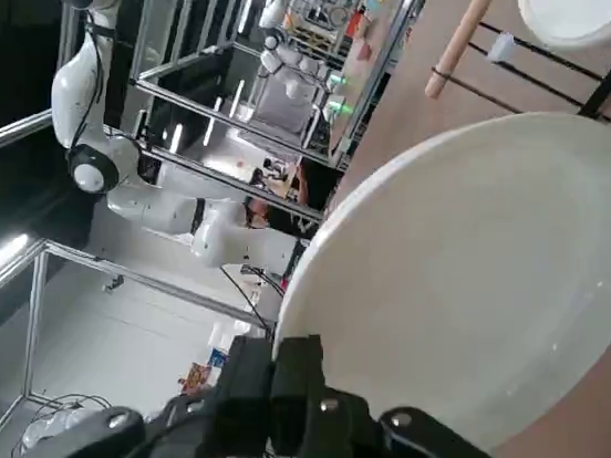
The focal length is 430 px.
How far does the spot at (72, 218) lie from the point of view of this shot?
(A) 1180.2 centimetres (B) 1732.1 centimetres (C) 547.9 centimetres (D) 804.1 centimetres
C
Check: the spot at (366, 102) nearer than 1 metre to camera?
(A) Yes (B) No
B
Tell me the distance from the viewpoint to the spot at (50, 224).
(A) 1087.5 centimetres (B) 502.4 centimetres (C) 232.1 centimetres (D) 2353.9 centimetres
B
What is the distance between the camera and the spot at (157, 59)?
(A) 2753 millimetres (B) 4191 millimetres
A
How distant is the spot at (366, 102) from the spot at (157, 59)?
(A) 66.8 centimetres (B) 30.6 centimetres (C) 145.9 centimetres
C
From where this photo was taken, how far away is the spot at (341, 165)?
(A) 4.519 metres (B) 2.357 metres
B
